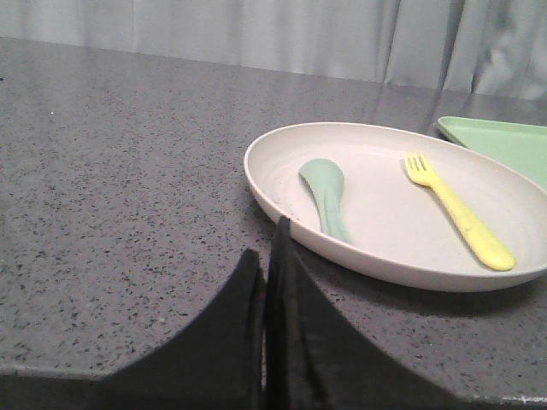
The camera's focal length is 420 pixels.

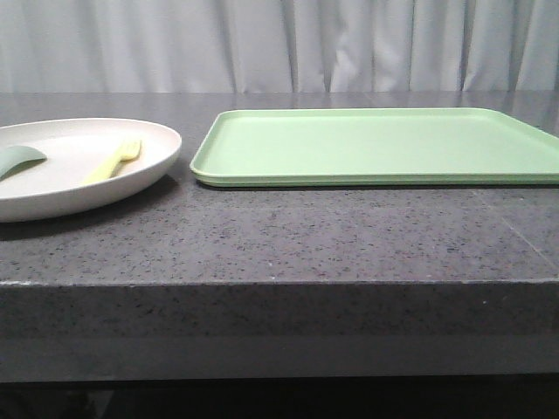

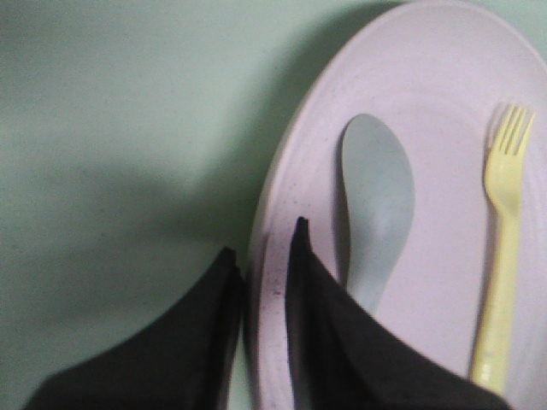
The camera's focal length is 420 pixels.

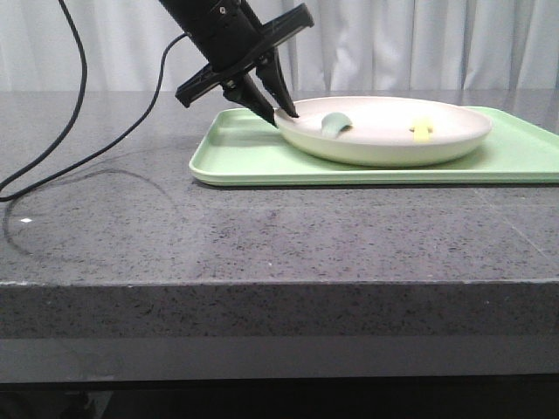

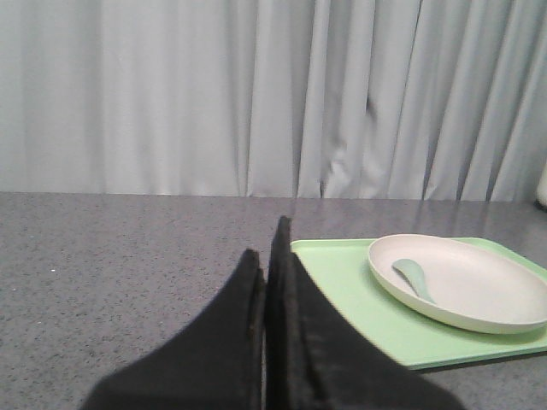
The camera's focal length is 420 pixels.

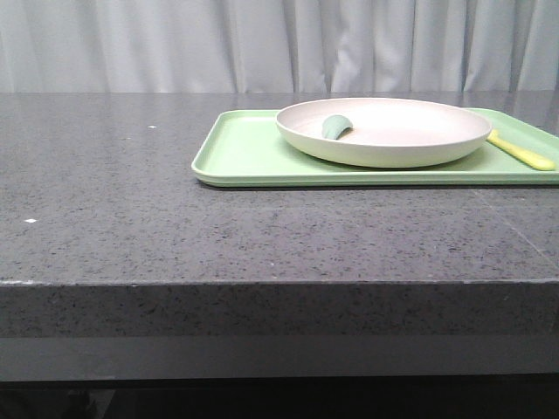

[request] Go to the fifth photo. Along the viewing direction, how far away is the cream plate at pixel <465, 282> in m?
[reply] Around 0.577m.
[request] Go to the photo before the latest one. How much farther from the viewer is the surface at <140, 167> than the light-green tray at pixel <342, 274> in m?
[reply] Around 0.212m.
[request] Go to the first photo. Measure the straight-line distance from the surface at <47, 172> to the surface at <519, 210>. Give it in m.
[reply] Around 0.349m.
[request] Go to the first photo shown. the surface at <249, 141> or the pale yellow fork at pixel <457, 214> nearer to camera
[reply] The pale yellow fork at pixel <457, 214>.
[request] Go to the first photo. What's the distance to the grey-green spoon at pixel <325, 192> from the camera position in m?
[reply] Around 0.309m.
